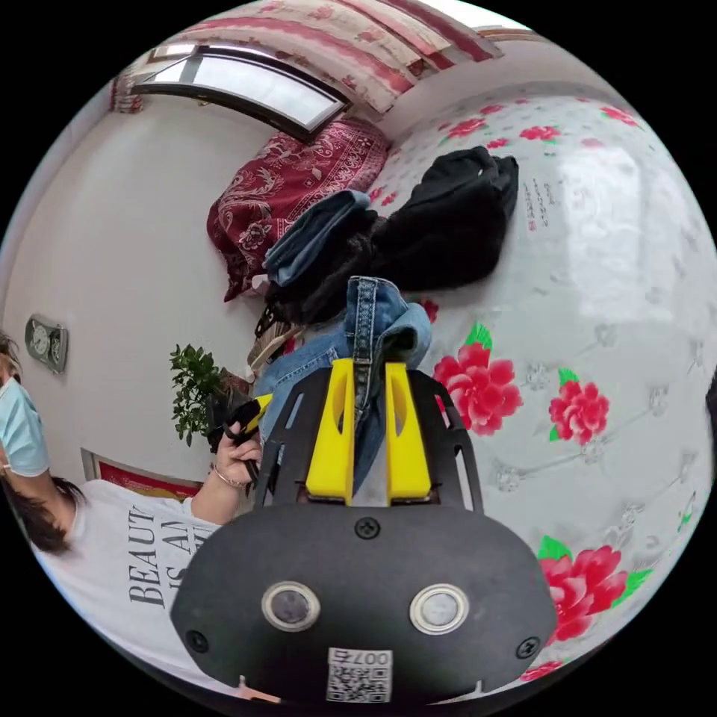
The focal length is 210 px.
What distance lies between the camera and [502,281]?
295 millimetres

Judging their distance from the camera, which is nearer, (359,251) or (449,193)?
(449,193)

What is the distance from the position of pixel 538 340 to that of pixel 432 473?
29.7 centimetres

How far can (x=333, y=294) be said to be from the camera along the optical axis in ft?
1.873

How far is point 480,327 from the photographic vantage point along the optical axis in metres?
0.311

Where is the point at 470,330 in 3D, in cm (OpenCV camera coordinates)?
(18.7, -6.2, 32.5)

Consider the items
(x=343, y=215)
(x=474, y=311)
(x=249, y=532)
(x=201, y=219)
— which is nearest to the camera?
(x=249, y=532)

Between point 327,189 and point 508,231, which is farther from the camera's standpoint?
point 327,189

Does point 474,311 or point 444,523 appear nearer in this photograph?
point 444,523

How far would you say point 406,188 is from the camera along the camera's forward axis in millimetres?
604

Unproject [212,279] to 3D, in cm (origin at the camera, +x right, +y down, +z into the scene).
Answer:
(-91.4, -53.7, 104.2)

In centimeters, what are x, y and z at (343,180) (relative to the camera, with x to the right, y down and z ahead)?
(-8.4, -94.8, 81.8)

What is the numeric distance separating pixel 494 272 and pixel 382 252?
240 millimetres

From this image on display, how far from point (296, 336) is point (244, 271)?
66.3 cm

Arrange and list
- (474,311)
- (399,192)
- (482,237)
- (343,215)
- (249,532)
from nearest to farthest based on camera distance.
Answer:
(249,532) → (482,237) → (474,311) → (343,215) → (399,192)

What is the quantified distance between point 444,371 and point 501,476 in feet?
0.621

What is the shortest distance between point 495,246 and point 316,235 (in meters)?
0.422

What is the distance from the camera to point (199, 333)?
102.5 centimetres

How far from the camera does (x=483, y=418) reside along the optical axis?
27.1 cm

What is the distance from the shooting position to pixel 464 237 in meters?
0.267

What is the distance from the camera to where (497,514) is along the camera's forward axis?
0.672 ft

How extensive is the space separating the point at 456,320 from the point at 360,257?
10.97 inches

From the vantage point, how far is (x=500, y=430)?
247 mm
